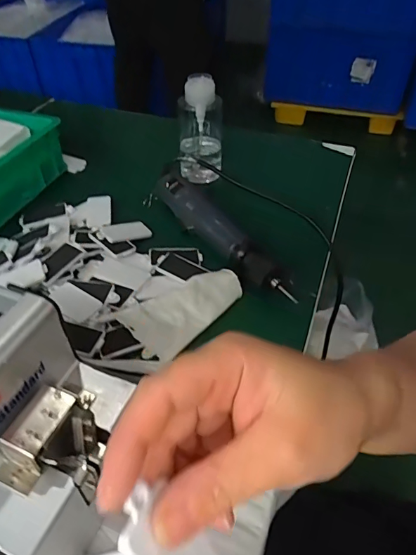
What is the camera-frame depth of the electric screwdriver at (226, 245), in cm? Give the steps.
Edge pixels: (165, 174), (296, 304)
Actual size across the line of sight ≈ 22.6 cm
Apparent size = sqrt((296 - 165)^2 + (304 - 174)^2) = 185 px
Focal length ≈ 440 px
Distance from the camera = focal length * actual size / apparent size = 440 * 22.6 / 185 = 53.8 cm
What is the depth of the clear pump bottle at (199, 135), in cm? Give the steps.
Edge pixels: (200, 74), (199, 184)
Actual size across the line of sight ≈ 15.6 cm
Apparent size = sqrt((200 - 199)^2 + (184 - 74)^2) = 110 px
Distance from the camera = focal length * actual size / apparent size = 440 * 15.6 / 110 = 62.4 cm
